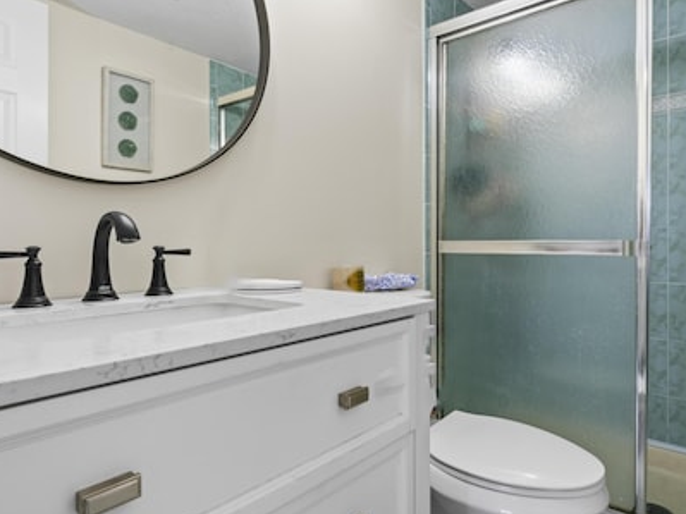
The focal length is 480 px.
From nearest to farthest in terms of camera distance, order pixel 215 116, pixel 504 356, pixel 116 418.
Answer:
pixel 116 418, pixel 215 116, pixel 504 356

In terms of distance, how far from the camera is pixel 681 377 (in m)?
2.07

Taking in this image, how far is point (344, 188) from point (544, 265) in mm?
743

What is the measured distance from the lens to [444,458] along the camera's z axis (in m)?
1.29

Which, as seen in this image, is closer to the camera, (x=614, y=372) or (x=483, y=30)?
(x=614, y=372)

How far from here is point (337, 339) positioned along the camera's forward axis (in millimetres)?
736

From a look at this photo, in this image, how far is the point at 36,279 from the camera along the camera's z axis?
34.6 inches

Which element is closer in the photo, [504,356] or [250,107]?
[250,107]

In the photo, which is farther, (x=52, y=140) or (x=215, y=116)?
(x=215, y=116)

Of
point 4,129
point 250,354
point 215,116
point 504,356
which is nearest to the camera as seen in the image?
point 250,354

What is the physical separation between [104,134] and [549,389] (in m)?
1.54

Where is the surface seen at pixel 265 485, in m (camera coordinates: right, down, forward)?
(-0.10, 0.29, 0.64)

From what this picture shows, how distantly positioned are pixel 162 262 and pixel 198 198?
0.67ft

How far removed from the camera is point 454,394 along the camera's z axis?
1962 millimetres

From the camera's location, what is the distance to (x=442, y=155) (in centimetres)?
196

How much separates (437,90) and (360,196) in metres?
0.67

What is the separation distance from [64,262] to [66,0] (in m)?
0.51

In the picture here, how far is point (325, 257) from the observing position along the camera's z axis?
1.51m

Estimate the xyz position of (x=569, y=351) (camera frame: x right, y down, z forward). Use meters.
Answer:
(0.77, 0.32, 1.60)

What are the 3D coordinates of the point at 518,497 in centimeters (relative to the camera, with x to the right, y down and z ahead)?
(42, 57, 115)

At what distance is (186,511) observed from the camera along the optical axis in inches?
22.2

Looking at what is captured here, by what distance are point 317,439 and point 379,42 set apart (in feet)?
4.79

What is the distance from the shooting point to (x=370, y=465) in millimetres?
806
